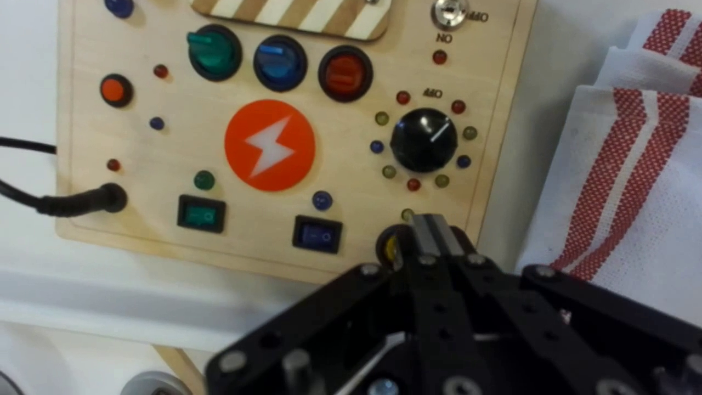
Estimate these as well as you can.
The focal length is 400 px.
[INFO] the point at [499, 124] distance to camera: 0.165m
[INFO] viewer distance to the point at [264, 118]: 0.171m
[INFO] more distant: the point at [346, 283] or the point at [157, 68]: the point at [157, 68]
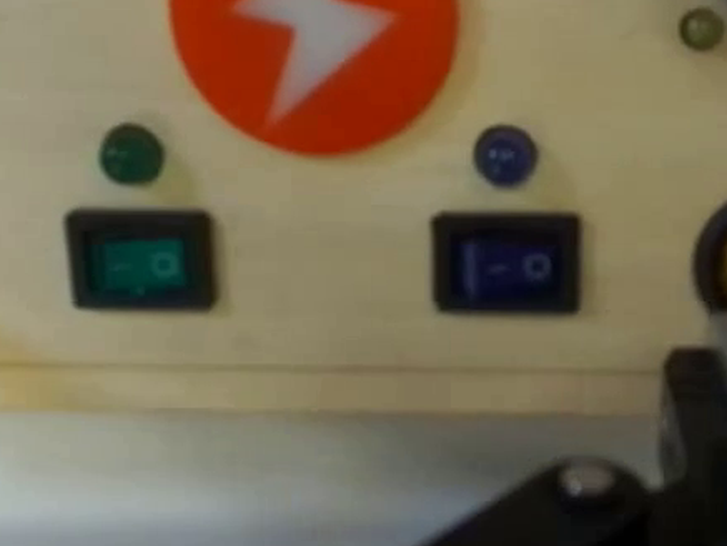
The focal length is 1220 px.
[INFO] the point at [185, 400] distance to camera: 0.192m
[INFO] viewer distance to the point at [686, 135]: 0.165m
